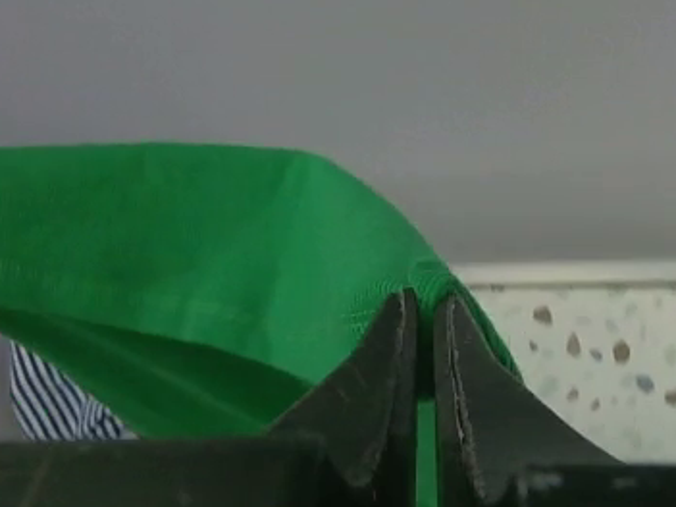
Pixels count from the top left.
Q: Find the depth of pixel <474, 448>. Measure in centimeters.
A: 7.5
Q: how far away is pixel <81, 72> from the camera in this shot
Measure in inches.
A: 23.4
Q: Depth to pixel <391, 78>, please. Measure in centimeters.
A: 49.4
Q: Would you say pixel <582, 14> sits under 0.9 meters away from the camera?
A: Yep.
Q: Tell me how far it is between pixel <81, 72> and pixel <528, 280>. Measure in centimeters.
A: 40.8
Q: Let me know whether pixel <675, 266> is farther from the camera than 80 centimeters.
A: Nope.
